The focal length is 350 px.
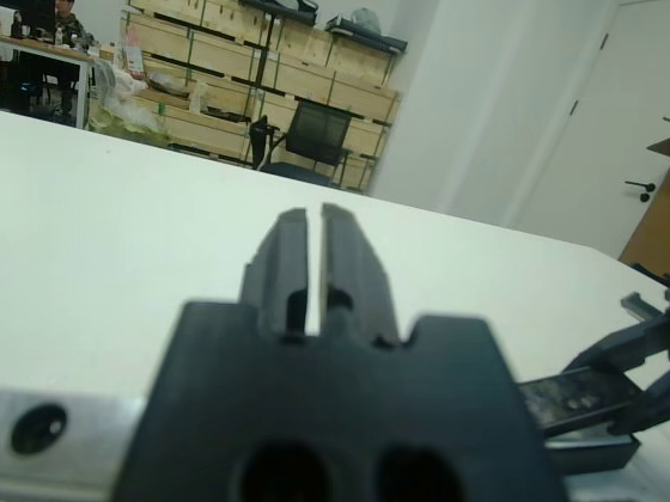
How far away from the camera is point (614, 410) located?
0.203 m

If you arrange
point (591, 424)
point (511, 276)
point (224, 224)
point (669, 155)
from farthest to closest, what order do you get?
point (669, 155) > point (511, 276) > point (224, 224) > point (591, 424)

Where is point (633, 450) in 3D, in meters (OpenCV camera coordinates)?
(0.173, 0.116, 0.213)

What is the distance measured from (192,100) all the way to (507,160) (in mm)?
2315

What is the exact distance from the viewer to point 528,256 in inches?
25.15

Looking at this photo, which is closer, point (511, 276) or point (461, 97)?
point (511, 276)

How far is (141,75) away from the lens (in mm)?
2121

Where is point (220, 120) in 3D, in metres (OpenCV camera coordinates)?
(-0.763, -0.876, 2.294)

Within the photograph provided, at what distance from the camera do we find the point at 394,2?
9.428ft

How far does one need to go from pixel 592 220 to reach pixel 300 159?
6.181 ft

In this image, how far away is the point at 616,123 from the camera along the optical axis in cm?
225.1

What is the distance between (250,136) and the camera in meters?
2.288

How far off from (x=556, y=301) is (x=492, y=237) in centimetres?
24.9

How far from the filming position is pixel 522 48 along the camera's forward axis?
2459mm

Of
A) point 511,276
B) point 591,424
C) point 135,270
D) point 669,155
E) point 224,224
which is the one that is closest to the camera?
point 591,424

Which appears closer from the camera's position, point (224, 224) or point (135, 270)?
point (135, 270)

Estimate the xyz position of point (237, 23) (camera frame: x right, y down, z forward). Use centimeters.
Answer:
(-63.2, -148.2, 222.2)

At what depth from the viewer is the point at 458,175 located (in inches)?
107.70

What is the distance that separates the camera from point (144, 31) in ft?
6.995

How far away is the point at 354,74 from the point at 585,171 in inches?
66.15

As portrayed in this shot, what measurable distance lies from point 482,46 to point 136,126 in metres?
2.296

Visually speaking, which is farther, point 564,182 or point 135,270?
point 564,182

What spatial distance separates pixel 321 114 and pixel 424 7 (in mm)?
1095
